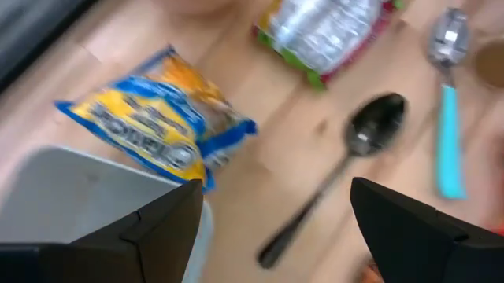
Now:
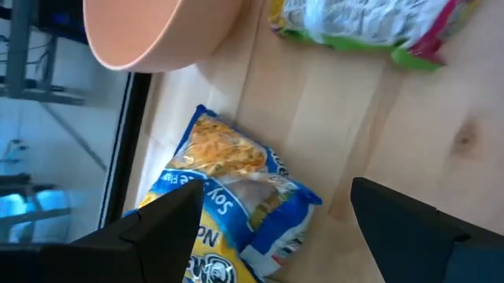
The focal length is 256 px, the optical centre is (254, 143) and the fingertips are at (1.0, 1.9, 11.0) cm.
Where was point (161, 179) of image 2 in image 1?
[130, 82]
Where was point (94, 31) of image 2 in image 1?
out of view
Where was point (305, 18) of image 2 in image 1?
[279, 34]
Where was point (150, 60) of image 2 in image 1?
out of view
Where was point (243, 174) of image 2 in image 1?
[213, 101]
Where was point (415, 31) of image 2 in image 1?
[326, 68]
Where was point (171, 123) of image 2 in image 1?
[120, 47]
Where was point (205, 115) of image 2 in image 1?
[176, 55]
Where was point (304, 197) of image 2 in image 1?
[250, 126]
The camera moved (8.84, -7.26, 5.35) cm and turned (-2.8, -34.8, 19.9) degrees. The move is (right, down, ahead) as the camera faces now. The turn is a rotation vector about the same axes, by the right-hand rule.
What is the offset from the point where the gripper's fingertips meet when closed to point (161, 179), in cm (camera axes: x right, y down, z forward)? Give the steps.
In image 1: (130, 82)
Lens distortion: small
With the camera's turn undone = (130, 82) rotated by (2.8, 34.8, -19.9) degrees = (277, 92)
Disparity in x = 277 − 161 = 116 px
Pixels from centre = 277 − 254 = 23 px
Depth = (focal length × move right − pixels from centre × move ahead) ÷ disparity = (256 × 8.84 − 23 × 5.35) ÷ 116 = (2263.04 − 123.05) ÷ 116 = 2139.99 ÷ 116 = 18.4 cm
Right of the camera = (x − centre x) × depth ÷ focal length = (161 − 254) × 18.4 ÷ 256 = -6.7 cm
Down from the camera = (y − centre y) × depth ÷ focal length = (179 − 143) × 18.4 ÷ 256 = 2.6 cm
Offset = (right, down, depth) − fingertips = (-6.7, 2.6, 18.4) − (1.0, 1.9, 11.0) = (-7.7, 0.7, 7.4) cm
Is that point where the fingertips would close? no
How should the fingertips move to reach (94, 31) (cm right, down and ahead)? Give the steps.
In image 1: out of view, so can't triangulate
Estimated depth ≈ 20.4 cm
Right of the camera ≈ -12.9 cm
Down from the camera ≈ -9.1 cm
Offset = (right, down, depth) − fingertips = (-12.9, -9.1, 20.4) − (1.0, 1.9, 11.0) = (-13.9, -11.0, 9.4) cm
Is that point where the fingertips would close? no
